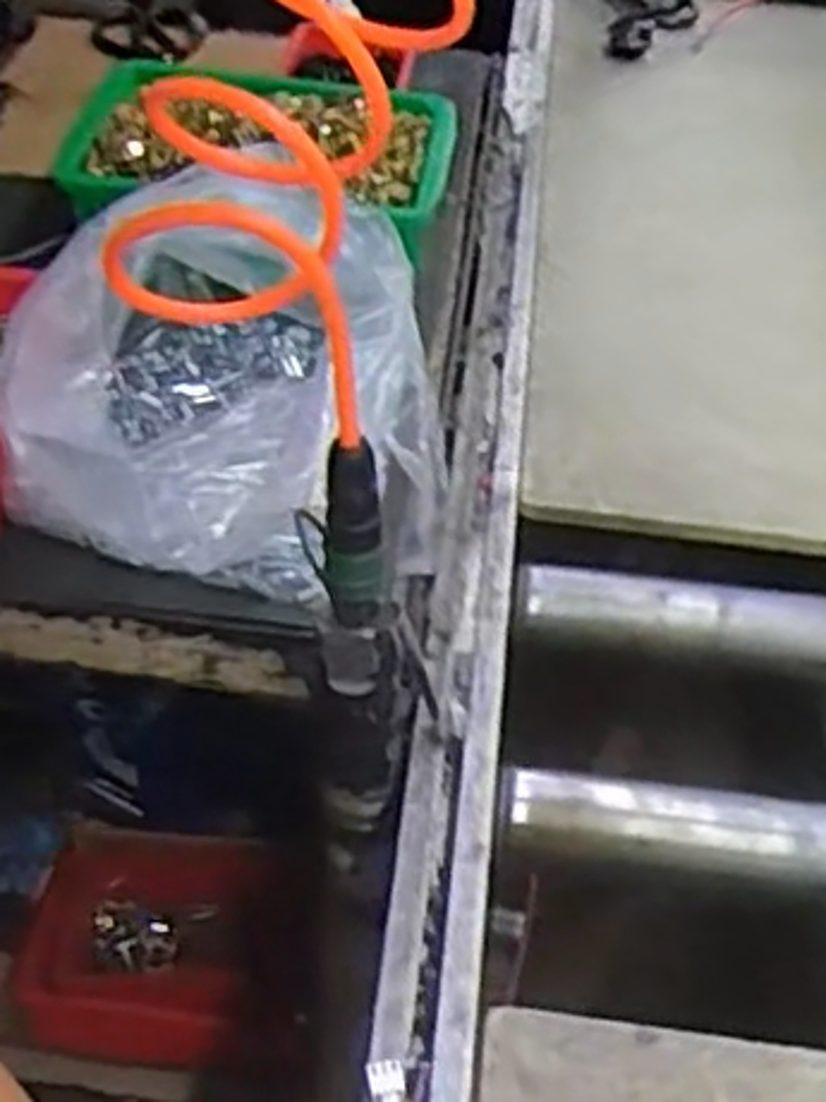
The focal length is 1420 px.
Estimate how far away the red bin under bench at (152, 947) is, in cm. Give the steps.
Opposite edges: (14, 961), (286, 961)
Real size ~ 18.4 cm
Size in the image = 286 - 14 = 272 px
Distance from the camera = focal length * real size / size in the image = 1420 * 18.4 / 272 = 96.1 cm
